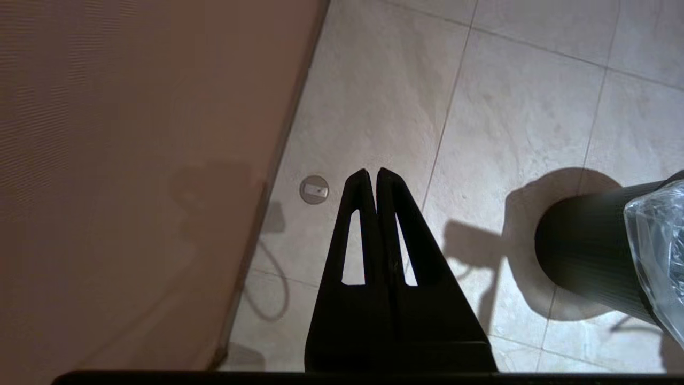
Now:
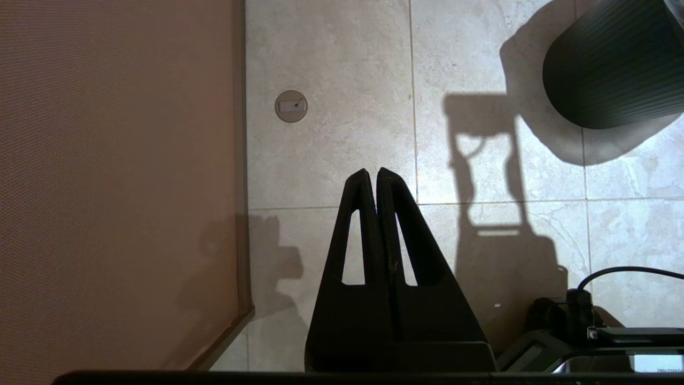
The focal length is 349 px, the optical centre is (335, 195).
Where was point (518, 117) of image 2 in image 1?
[505, 259]
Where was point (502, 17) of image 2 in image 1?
[517, 169]
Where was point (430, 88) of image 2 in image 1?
[437, 211]
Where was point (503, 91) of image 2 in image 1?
[499, 232]
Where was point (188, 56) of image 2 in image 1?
[244, 155]
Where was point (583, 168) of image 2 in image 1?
[547, 320]
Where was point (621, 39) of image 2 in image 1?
[598, 246]
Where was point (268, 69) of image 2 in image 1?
[305, 151]
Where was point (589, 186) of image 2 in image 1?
[547, 338]
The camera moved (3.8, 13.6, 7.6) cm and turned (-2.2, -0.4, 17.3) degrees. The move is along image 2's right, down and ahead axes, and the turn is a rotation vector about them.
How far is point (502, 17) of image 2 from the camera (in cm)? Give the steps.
Same point in image 1: (517, 169)
Lens distortion: small
Corrected for the turn = (517, 169) rotated by (2.2, 0.4, -17.3) degrees = (503, 102)
Disparity in y = 102 - 17 = 85 px
Pixels from centre = 102 - 195 = -93 px
Depth = (focal length · move down - pixels from centre · move ahead) / disparity = (349 · 13.6 - (-93) · 7.6) / 85 = (4746.4 - (-706.8)) / 85 = 5453.2 / 85 = 64.2 cm
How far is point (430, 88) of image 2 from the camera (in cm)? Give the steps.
Same point in image 1: (437, 211)
Lens distortion: small
Corrected for the turn = (437, 211) rotated by (2.2, 0.4, -17.3) degrees = (438, 166)
Disparity in y = 166 - 88 = 78 px
Pixels from centre = 166 - 195 = -29 px
Depth = (focal length · move down - pixels from centre · move ahead) / disparity = (349 · 13.6 - (-29) · 7.6) / 78 = (4746.4 - (-220.4)) / 78 = 4966.8 / 78 = 63.7 cm
